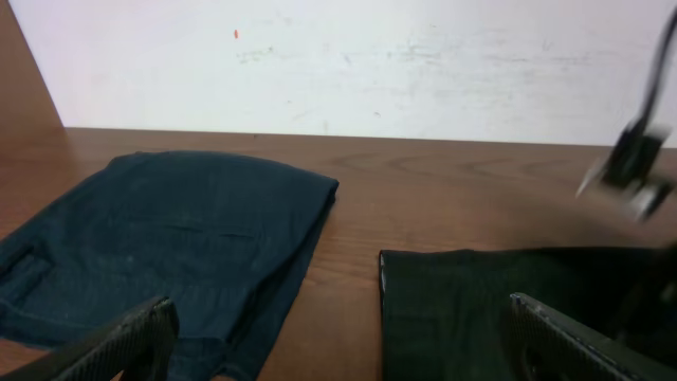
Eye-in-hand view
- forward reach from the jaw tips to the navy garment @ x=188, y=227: 197 millimeters.
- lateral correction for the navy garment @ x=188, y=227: Left.
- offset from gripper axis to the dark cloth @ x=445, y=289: Right by 92 millimeters, down by 140 millimeters.
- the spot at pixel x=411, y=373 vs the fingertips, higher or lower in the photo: Lower.
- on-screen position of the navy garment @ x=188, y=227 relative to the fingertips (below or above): Above.
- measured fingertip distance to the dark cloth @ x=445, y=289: 234 millimeters.
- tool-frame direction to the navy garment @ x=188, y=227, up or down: Down.
